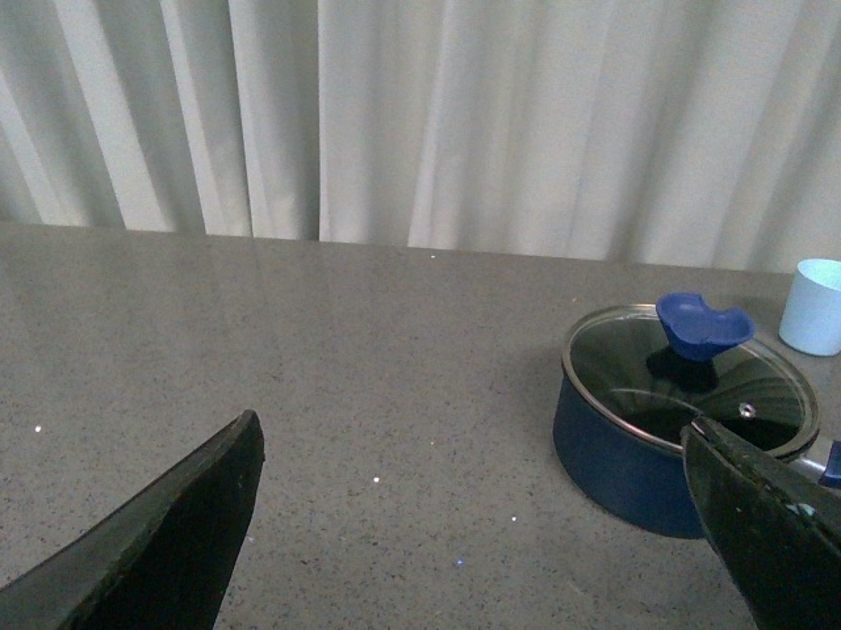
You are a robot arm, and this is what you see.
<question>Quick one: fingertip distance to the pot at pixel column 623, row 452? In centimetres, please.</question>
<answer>26.8 centimeters</answer>
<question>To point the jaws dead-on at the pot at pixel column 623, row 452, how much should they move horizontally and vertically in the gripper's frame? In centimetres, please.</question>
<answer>right 12.1 centimeters; down 16.9 centimeters</answer>
